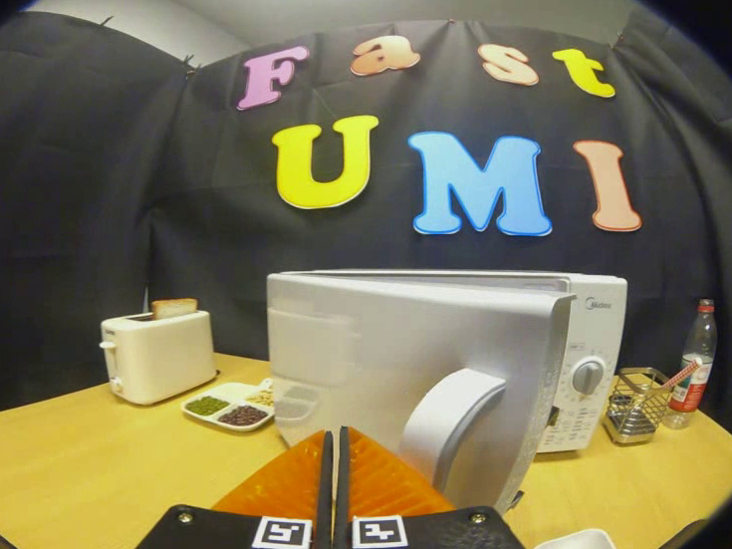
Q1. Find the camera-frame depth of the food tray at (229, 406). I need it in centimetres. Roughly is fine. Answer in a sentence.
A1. Measured from the camera, the food tray at (229, 406) is 44 cm away.

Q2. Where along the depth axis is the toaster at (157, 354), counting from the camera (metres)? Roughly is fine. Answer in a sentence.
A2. Relative to the camera, the toaster at (157, 354) sits at a depth of 0.46 m.

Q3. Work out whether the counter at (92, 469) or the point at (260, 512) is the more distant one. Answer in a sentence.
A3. In this photo, of the counter at (92, 469) and the point at (260, 512), the more distant one is the counter at (92, 469).

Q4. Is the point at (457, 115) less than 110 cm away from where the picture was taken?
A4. Yes

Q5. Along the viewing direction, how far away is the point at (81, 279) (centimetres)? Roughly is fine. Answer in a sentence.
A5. From the lens, the point at (81, 279) is about 66 cm away.

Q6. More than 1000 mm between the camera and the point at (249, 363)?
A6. No

